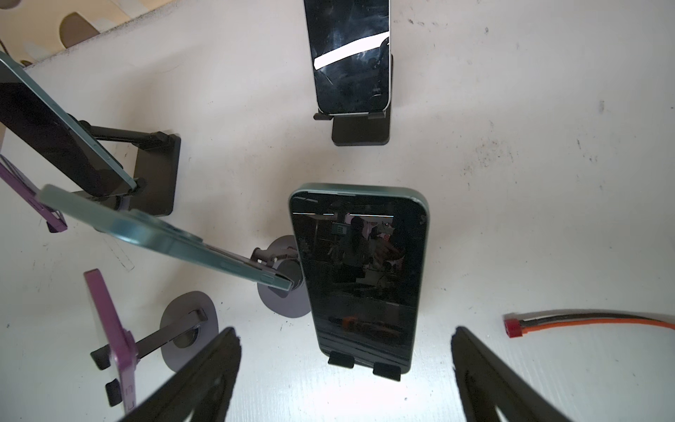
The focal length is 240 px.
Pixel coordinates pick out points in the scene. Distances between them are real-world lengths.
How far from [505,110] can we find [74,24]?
2.396ft

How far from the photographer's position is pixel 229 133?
350 mm

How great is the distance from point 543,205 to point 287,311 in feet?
0.939

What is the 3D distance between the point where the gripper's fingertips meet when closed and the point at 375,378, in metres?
0.179

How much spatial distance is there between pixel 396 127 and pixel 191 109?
0.326 meters

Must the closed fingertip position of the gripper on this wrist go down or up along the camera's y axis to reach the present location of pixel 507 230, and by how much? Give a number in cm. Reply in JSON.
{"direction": "up", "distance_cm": 2.8}

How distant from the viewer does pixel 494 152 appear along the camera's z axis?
0.258m

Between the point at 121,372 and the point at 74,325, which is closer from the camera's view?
the point at 121,372

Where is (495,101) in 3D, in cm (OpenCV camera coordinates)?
(17.4, -11.2, 27.1)

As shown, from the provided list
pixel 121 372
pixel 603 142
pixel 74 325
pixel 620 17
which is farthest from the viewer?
pixel 74 325

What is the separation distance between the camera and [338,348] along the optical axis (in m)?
0.192

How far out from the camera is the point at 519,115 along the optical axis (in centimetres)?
26.2

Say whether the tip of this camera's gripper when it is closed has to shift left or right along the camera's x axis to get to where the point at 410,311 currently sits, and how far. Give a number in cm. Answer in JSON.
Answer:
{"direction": "right", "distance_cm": 4.1}

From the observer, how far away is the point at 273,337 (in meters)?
0.266

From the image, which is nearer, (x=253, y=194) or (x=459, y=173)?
(x=459, y=173)

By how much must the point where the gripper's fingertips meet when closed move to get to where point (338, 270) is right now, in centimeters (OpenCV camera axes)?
(-0.4, -1.3, 5.3)

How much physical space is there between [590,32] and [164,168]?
566 mm

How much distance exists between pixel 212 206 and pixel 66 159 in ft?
0.526

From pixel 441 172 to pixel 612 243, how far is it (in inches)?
6.31

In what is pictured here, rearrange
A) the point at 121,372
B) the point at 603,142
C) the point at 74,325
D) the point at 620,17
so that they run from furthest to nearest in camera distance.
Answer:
the point at 74,325, the point at 620,17, the point at 603,142, the point at 121,372

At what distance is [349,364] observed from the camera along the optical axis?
0.189m

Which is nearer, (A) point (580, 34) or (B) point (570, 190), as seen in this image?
(B) point (570, 190)

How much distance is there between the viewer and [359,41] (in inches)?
8.12

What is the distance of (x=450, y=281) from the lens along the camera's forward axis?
23.9 centimetres

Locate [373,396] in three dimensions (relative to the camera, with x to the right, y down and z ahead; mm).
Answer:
(30, 173, 231)

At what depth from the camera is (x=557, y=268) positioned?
22.1 centimetres

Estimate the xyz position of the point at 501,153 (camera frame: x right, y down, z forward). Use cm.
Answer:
(17.1, -5.3, 25.6)
